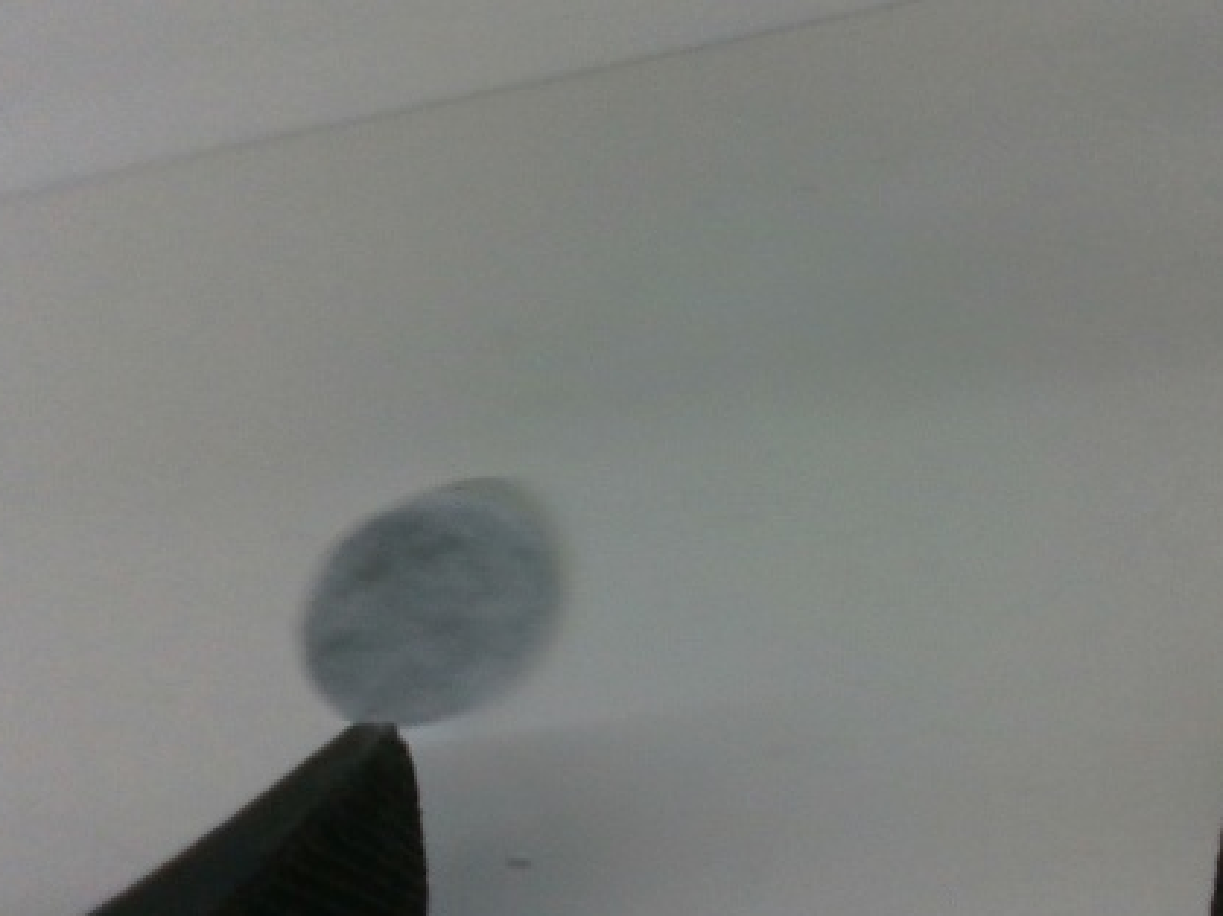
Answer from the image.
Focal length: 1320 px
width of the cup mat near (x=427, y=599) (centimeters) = 9.7
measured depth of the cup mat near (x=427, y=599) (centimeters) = 45.5
